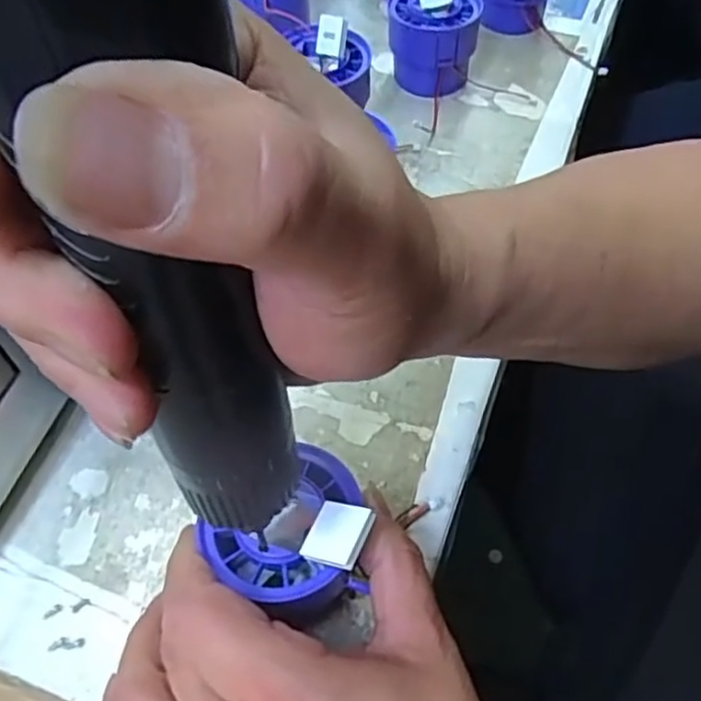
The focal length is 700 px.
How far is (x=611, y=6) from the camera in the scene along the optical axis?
0.498 meters

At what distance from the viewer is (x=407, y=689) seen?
0.678ft

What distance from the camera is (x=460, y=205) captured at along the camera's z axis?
0.624 feet

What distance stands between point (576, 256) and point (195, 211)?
5.81 inches

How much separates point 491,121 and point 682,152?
0.557 feet

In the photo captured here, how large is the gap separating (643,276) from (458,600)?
0.347m

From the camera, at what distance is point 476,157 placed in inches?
16.25

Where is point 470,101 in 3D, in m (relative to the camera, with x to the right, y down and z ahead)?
(0.077, -0.158, 0.438)

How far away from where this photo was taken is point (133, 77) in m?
0.085

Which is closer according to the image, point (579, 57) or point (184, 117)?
point (184, 117)

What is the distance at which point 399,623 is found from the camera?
22.7 centimetres

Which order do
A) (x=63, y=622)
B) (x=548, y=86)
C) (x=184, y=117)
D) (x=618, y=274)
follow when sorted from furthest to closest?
(x=548, y=86) → (x=63, y=622) → (x=618, y=274) → (x=184, y=117)

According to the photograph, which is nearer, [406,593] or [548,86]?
[406,593]

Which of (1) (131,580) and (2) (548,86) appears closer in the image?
(1) (131,580)

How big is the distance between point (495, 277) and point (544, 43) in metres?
0.353

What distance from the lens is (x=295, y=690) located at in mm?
197

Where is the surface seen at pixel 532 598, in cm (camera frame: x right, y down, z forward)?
(13.3, 18.0, 50.1)

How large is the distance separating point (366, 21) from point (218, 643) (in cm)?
42.5

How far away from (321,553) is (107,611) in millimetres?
100

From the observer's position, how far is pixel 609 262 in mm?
219

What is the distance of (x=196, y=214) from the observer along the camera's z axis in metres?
0.090

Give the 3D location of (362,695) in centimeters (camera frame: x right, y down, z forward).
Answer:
(0.4, 9.8, 20.0)

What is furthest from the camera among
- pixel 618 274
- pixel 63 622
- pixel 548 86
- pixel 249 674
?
pixel 548 86
